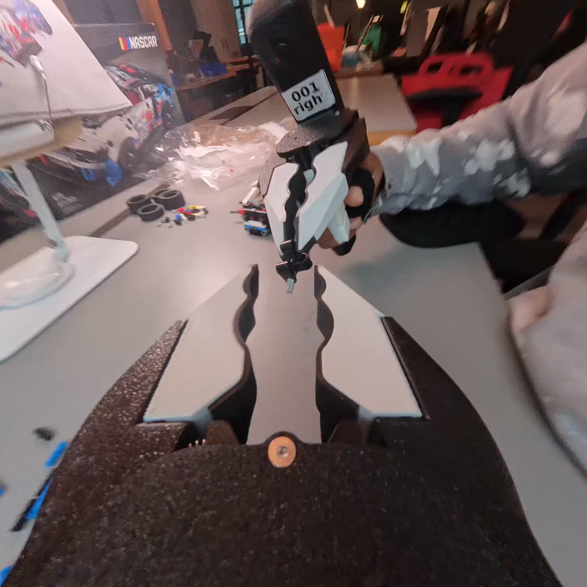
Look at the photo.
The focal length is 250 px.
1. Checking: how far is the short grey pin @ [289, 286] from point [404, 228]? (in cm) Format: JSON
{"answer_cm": 24.7}
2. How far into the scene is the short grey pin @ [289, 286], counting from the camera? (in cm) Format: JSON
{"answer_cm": 15.2}
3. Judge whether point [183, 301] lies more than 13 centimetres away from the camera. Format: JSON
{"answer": true}
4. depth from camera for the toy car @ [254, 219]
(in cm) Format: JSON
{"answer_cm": 37.6}
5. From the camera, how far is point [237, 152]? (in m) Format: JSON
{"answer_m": 0.577}
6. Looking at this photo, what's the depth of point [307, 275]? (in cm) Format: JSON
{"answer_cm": 30.7}
